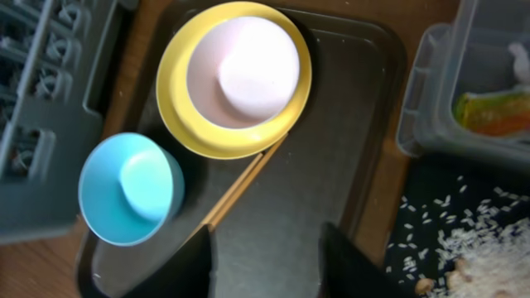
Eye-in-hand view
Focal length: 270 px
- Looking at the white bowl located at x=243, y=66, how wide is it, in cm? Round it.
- 12 centimetres.
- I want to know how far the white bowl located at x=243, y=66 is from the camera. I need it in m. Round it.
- 0.31 metres.
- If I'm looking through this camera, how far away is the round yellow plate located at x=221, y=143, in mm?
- 314 millimetres.
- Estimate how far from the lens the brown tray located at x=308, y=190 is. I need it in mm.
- 290 millimetres.
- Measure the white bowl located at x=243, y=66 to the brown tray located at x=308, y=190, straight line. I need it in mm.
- 160 millimetres.
